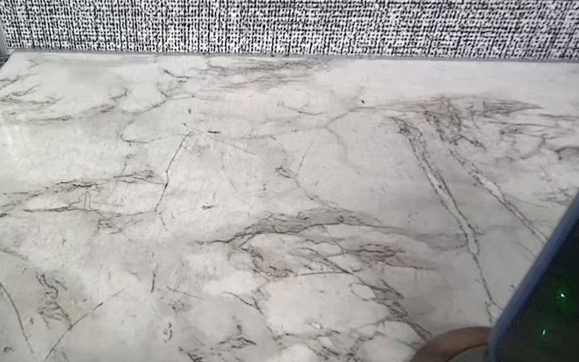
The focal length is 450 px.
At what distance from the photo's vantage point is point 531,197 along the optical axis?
12.29 inches

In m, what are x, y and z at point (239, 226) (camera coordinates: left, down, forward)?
(0.031, 0.025, 0.262)

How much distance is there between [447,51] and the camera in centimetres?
47.8

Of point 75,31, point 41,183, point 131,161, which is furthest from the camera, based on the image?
point 75,31

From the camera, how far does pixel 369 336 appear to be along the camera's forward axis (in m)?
0.222

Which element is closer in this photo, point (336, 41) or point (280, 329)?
point (280, 329)

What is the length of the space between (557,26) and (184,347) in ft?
1.423

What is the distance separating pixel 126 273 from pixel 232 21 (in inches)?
11.40

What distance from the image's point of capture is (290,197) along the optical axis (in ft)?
0.940

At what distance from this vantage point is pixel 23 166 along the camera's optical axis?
276 mm

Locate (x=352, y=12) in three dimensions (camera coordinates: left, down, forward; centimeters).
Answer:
(-5.0, -14.1, 45.2)

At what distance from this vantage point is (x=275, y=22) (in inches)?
17.65

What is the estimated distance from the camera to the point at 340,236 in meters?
0.268

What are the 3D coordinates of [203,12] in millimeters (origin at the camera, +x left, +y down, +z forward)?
(85, -149, 436)

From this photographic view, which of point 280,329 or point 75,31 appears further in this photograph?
point 75,31

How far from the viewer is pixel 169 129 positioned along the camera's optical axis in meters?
0.324

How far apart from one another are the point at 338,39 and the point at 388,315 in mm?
295

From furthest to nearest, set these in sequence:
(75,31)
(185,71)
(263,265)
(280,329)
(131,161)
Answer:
(75,31)
(185,71)
(131,161)
(263,265)
(280,329)

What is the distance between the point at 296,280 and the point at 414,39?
304 millimetres

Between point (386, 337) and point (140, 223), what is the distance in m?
0.142

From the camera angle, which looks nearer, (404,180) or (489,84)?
(404,180)

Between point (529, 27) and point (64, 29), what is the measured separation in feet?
1.409

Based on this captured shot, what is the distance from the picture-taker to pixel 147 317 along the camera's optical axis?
0.686ft
